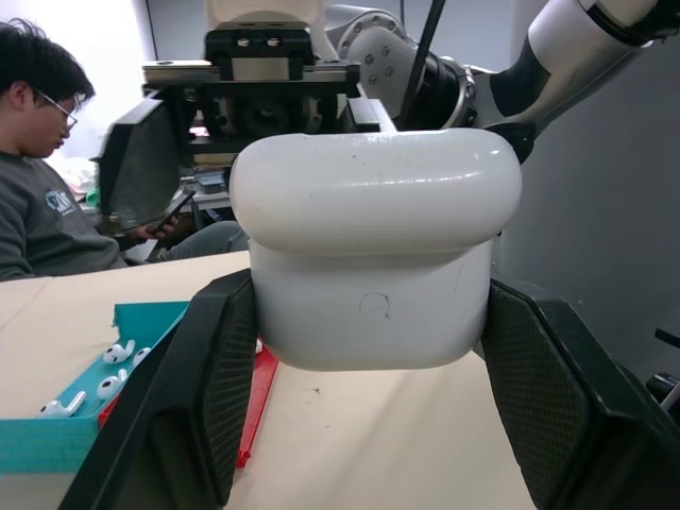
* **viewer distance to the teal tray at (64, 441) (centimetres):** 23.0
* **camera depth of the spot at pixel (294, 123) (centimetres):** 14.5
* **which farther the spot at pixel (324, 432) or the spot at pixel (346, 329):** spot at pixel (324, 432)
